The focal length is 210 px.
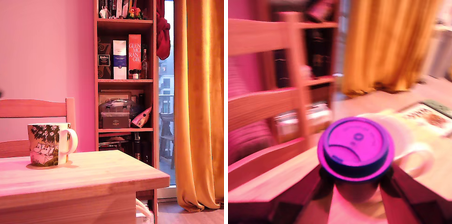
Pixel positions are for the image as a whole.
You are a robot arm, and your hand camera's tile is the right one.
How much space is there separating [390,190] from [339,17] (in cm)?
116.6

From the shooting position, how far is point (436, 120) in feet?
5.545

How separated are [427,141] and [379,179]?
0.919 ft

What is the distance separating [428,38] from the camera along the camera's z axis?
182.1 cm

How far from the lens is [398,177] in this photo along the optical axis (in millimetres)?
94

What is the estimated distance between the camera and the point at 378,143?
9.2cm

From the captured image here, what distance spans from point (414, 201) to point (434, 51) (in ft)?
7.426

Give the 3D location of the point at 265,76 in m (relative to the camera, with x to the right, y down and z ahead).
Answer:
(-0.406, -0.194, 1.166)

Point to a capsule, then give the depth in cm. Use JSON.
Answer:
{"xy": [356, 148], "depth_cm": 9.0}

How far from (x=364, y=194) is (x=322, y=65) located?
1.207 metres

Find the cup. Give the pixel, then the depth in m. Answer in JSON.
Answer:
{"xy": [409, 147], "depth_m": 0.221}

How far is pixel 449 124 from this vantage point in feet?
5.463

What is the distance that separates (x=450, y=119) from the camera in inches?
67.88

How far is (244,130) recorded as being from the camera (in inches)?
21.11

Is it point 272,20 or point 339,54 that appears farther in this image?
point 339,54

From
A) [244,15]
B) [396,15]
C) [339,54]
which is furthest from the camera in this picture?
[339,54]

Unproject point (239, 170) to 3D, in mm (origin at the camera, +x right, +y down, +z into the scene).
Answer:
(-198, 116, 424)

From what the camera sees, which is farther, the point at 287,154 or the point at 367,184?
the point at 287,154

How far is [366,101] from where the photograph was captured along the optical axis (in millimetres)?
1866
